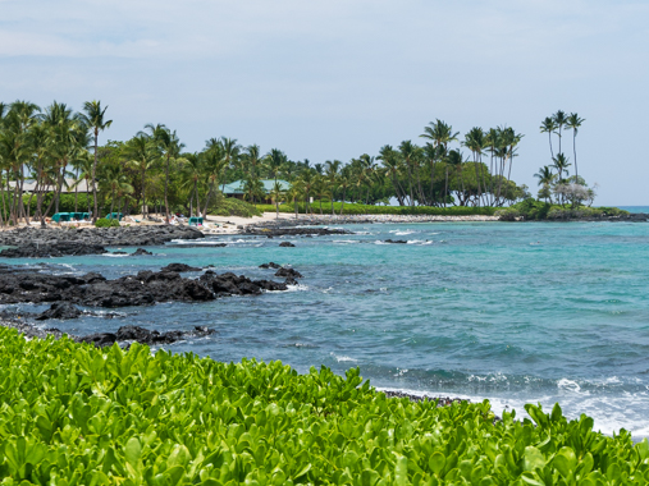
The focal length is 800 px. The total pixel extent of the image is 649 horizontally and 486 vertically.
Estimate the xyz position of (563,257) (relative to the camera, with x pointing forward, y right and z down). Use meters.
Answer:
(44.68, 13.23, 0.79)

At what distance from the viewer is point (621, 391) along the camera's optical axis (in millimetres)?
13217

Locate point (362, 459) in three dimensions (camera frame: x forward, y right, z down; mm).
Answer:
(3372, 157, 900)

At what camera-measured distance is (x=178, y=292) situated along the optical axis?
2614 centimetres

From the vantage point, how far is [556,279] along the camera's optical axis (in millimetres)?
32019

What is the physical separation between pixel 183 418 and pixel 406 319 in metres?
17.6

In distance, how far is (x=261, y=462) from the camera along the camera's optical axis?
333cm

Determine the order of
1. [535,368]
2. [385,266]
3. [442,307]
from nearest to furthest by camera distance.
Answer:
1. [535,368]
2. [442,307]
3. [385,266]

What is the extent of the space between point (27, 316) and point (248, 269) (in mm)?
16585

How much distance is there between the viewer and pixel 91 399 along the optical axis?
4.38m

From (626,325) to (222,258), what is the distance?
97.6ft

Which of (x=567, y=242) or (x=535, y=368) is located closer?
(x=535, y=368)

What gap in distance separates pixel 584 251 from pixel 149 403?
49334 millimetres

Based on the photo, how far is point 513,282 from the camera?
31294 millimetres

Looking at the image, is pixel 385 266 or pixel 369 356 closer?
pixel 369 356

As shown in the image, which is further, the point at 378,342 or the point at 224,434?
the point at 378,342

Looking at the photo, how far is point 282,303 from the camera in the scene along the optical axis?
83.3 ft

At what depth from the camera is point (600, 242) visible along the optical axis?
206 ft

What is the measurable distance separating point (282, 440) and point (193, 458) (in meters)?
0.46

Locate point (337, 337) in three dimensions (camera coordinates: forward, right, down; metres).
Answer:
(18.85, 0.29, 2.20)

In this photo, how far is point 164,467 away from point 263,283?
86.7ft

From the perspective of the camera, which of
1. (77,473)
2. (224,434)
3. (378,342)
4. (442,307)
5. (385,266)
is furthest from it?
(385,266)

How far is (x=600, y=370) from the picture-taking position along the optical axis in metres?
14.9
